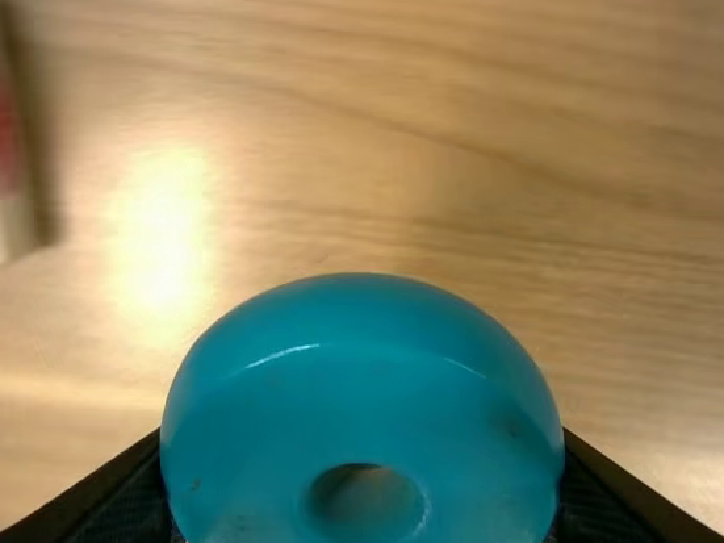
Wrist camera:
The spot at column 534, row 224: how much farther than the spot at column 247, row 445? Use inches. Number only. 4
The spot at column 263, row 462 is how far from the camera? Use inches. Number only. 3
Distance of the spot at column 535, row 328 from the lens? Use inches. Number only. 7
